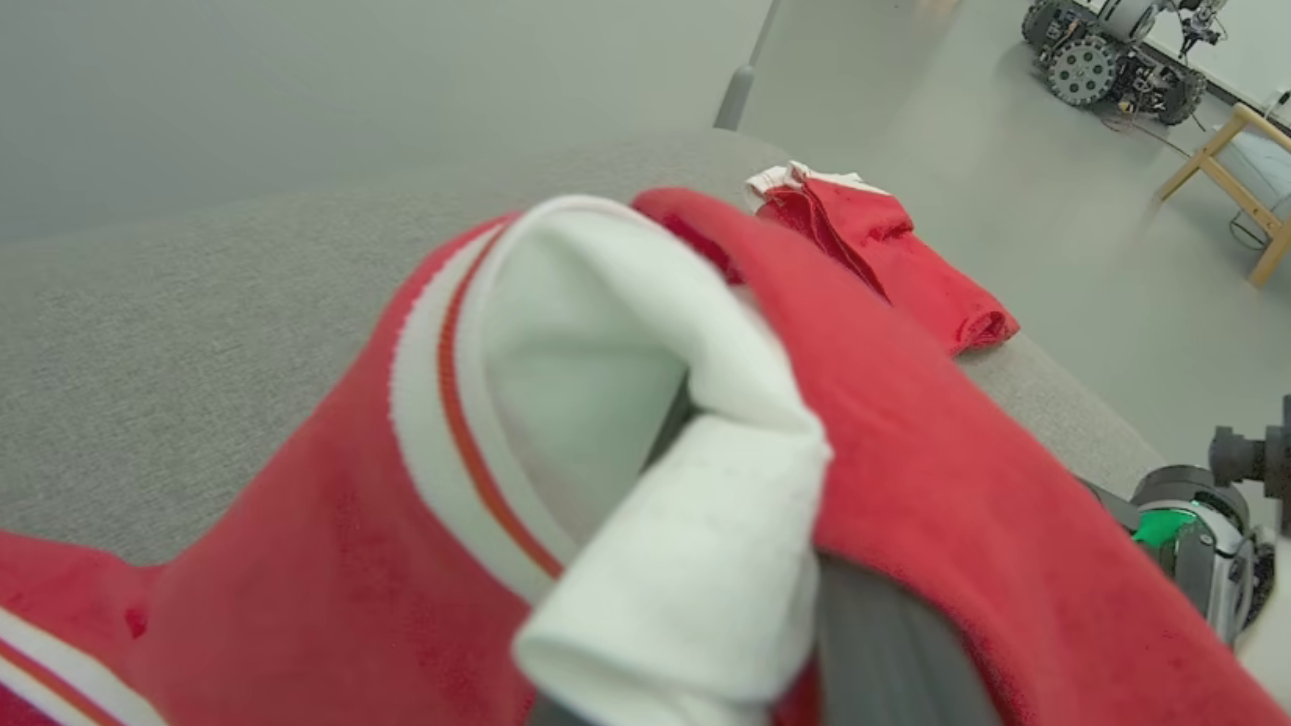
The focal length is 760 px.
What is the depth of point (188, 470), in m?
0.26
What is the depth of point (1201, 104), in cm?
333.8
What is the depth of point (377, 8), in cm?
65.1
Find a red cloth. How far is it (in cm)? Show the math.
Pixel: (858, 226)
Endpoints: (798, 186), (1007, 338)
Size in pixels = sqrt((1007 - 798)^2 + (338 - 186)^2) = 258 px
Real size: about 17.7 cm
Depth = focal length * real size / size in pixels = 760 * 17.7 / 258 = 52.1 cm
